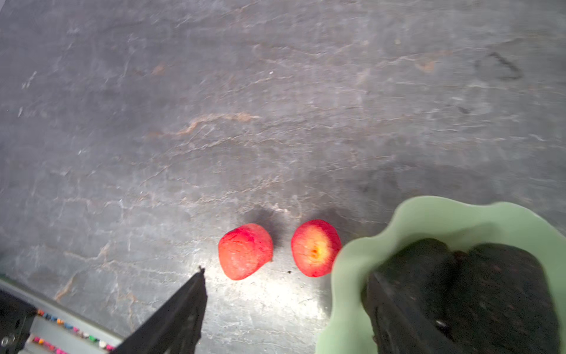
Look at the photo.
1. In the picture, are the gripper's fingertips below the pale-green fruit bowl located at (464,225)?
yes
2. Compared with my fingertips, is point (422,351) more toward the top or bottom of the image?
bottom
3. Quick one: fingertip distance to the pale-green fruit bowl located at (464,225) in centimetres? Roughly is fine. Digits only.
17
